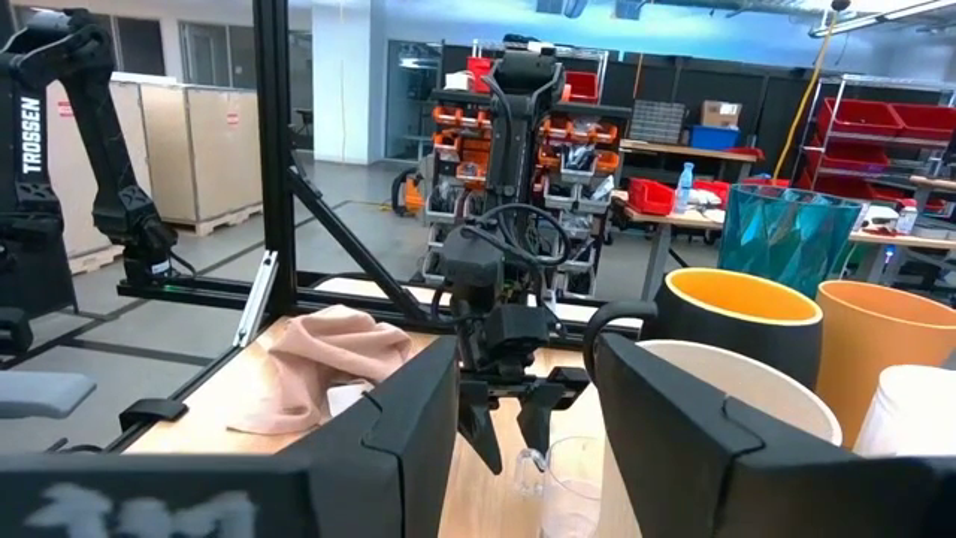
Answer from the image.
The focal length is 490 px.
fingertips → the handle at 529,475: 16 in
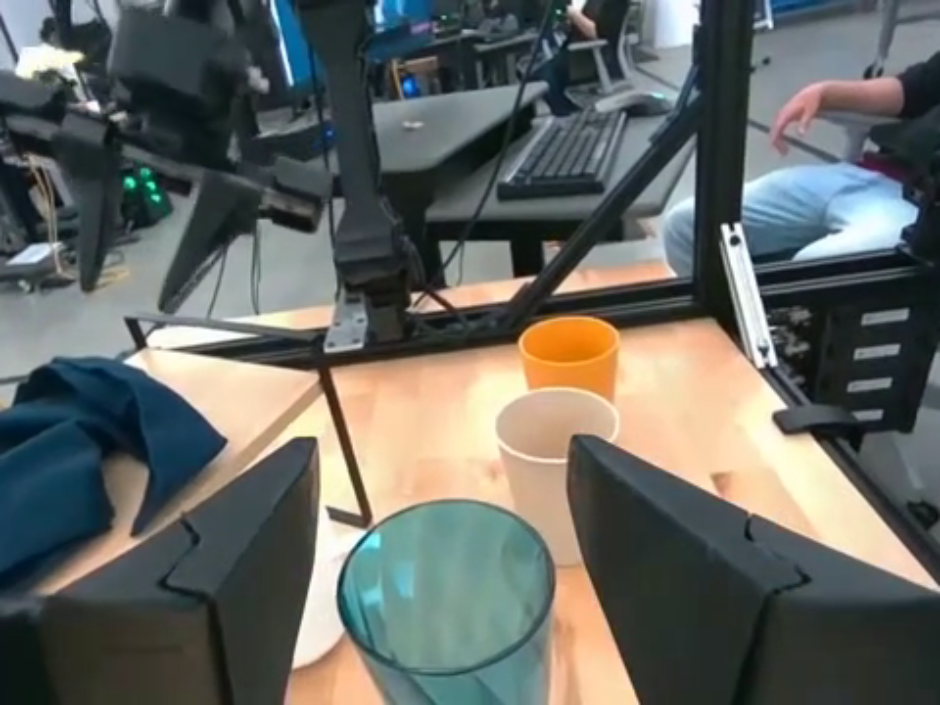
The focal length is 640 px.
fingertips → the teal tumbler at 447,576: 8 in
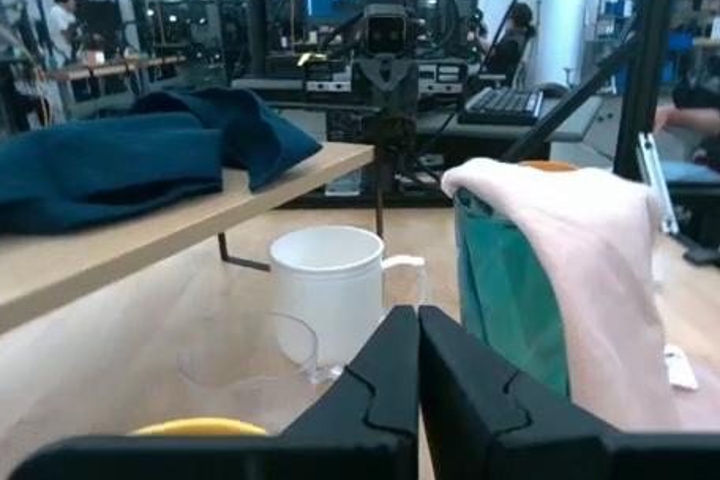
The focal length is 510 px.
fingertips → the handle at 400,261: 11 in
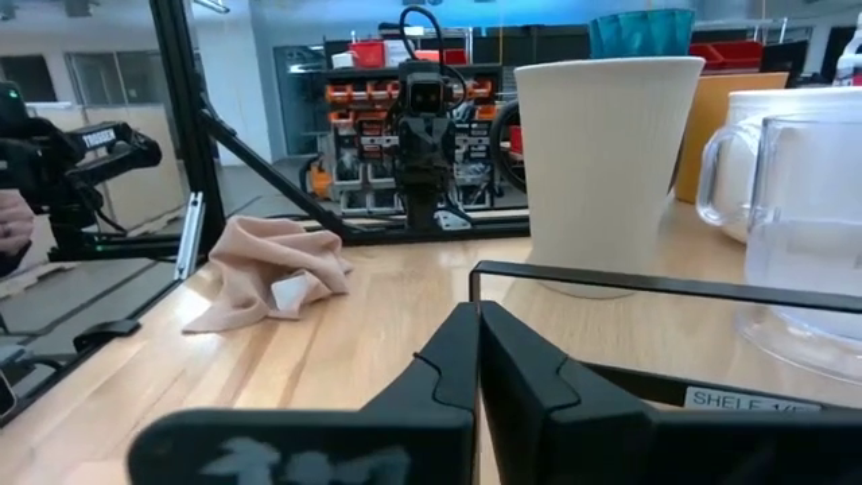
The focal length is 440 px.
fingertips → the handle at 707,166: 6 in
